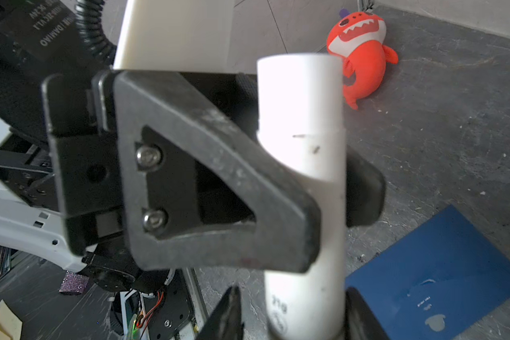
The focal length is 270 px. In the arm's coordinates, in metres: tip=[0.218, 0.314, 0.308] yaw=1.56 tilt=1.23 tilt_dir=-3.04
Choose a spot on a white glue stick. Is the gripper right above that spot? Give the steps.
White glue stick: at (301, 153)
Where the gripper would land: (288, 298)
Gap right in the picture ≈ 0.020 m
Gap up in the picture ≈ 0.018 m
Picture right, in the arm's axes = (cos(yaw), sin(yaw)) = (cos(1.56), sin(1.56)) = (0.011, 1.000)
Picture up, in the arm's axes = (-sin(yaw), cos(yaw)) = (-1.000, 0.011)
Move = gap right * picture right + gap up * picture up = 0.020 * (0.011, 1.000) + 0.018 * (-1.000, 0.011) = (-0.018, 0.020) m
Target = tip + move = (0.218, 0.314) + (-0.018, 0.020) = (0.200, 0.334) m
Distance to move = sqrt((-0.018)^2 + 0.020^2) = 0.027 m
Lined up (within 0.02 m)? 0.027 >= 0.02, so no
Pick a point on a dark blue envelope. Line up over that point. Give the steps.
Dark blue envelope: at (436, 287)
Where the gripper would land: (288, 298)
Gap right in the picture ≈ 0.093 m
Gap up in the picture ≈ 0.072 m
Picture right, in the arm's axes = (cos(yaw), sin(yaw)) = (cos(1.56), sin(1.56)) = (0.011, 1.000)
Picture up, in the arm's axes = (-sin(yaw), cos(yaw)) = (-1.000, 0.011)
Move = gap right * picture right + gap up * picture up = 0.093 * (0.011, 1.000) + 0.072 * (-1.000, 0.011) = (-0.071, 0.094) m
Target = tip + move = (0.218, 0.314) + (-0.071, 0.094) = (0.147, 0.408) m
Distance to move = sqrt((-0.071)^2 + 0.094^2) = 0.118 m
Lined up before the move (within 0.02 m)? 0.118 >= 0.02, so no
